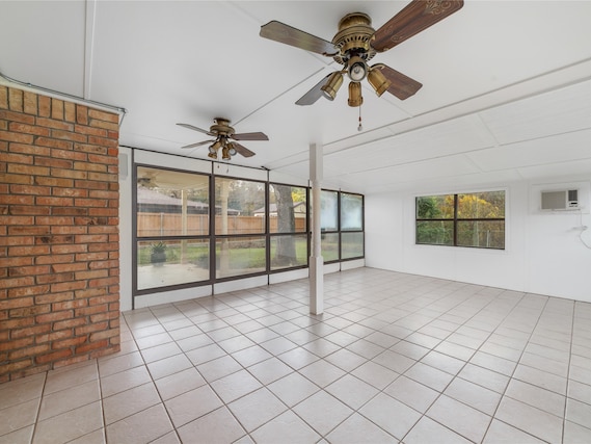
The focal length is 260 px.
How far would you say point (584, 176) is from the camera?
446 centimetres

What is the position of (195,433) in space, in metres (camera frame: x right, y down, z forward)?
(-0.67, 1.42, 1.80)

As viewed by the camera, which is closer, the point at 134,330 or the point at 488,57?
the point at 488,57

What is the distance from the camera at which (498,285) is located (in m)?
5.41

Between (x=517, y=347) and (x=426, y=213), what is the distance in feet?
14.3

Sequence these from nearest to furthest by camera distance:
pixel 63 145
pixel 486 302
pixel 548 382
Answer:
pixel 548 382 < pixel 63 145 < pixel 486 302

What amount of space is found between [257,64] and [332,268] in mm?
6058

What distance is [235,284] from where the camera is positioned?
17.9 feet

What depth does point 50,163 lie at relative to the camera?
2605 millimetres

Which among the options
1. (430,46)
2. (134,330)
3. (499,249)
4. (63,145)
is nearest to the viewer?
(430,46)

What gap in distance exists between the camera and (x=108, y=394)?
222 cm

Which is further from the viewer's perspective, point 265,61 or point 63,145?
point 63,145

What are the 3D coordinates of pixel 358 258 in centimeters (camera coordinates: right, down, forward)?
(200, 113, 809)

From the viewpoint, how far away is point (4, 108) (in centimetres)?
242

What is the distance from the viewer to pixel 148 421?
1.92 m

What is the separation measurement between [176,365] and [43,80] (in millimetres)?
2827

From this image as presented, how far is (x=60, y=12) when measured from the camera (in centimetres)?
158

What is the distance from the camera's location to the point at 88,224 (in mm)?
2775

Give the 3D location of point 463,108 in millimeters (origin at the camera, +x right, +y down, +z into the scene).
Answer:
(1737, -1167, 2611)

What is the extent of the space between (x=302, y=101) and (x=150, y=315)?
3818 millimetres

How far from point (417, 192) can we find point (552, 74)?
5029mm

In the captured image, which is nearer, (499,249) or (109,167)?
(109,167)

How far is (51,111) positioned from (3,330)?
2016mm
